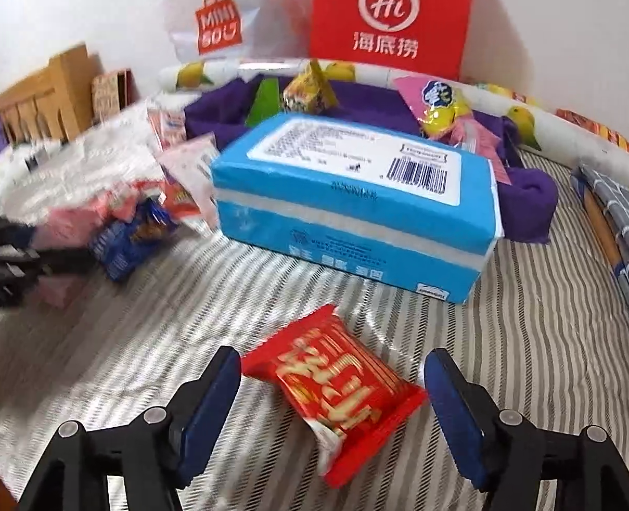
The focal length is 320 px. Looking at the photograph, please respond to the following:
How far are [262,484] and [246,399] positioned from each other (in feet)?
0.130

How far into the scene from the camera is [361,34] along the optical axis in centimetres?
38.3

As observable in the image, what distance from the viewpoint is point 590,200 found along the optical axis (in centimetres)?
25.0

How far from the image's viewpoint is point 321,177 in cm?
15.3

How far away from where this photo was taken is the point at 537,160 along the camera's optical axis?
1.120 feet

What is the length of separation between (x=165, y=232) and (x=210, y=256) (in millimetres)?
37

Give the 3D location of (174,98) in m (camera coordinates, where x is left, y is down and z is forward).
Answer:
(0.240, -0.267, 0.460)

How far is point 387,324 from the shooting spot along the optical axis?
0.160 m

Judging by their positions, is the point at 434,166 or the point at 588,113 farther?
the point at 588,113

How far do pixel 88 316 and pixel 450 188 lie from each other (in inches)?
8.56

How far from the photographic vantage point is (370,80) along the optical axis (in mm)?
372

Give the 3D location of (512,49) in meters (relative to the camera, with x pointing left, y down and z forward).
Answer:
(-0.329, -0.360, 0.387)

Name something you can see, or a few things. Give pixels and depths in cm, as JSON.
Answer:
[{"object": "blue tissue pack", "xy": [358, 206], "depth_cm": 15.3}, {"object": "red packet", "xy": [335, 386], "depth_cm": 11.7}]

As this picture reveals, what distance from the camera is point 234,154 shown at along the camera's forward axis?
17.3 centimetres

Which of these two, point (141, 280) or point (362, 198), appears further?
point (141, 280)

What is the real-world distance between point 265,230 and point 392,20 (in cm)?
38.0

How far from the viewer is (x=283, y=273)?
184mm

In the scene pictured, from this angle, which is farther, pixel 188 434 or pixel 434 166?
pixel 434 166
